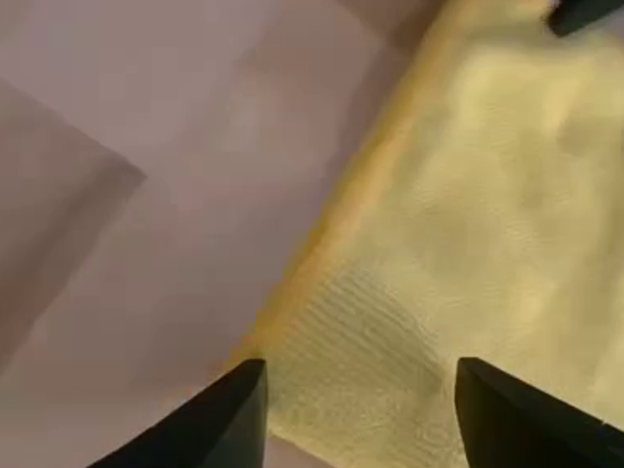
Along the gripper's pointing direction, would the yellow towel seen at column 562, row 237 lie beyond a 0.026 metres advance? -> yep
